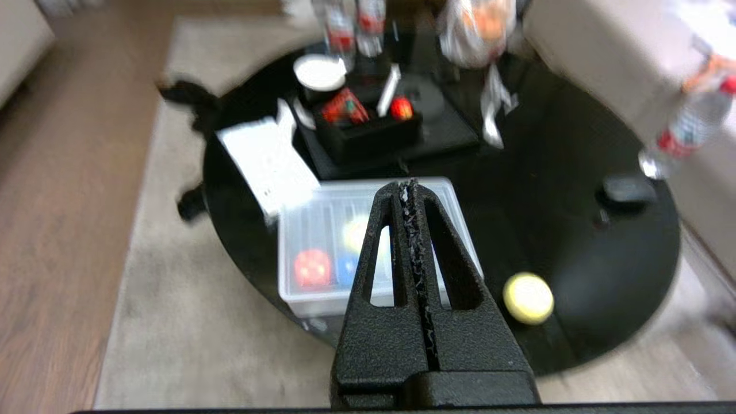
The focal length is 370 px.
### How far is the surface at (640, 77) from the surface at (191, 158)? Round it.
1.36 meters

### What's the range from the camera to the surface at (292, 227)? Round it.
0.50 meters

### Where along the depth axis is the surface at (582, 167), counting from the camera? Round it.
0.71 meters

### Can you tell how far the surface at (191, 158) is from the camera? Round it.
1.17 meters

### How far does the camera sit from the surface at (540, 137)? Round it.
0.75 meters

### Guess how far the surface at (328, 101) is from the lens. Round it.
0.67 meters

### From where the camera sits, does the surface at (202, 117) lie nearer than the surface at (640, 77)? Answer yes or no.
no

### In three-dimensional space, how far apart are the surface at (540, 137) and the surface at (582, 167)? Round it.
0.10 meters

